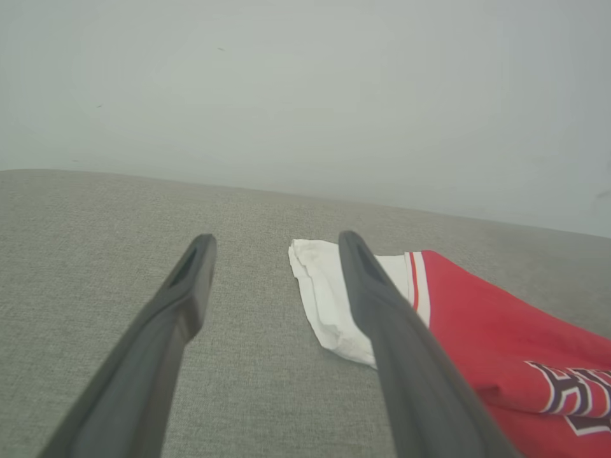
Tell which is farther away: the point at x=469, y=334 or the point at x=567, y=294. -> The point at x=567, y=294.
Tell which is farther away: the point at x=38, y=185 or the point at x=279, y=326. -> The point at x=38, y=185.
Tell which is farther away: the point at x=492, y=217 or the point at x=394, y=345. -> The point at x=492, y=217.
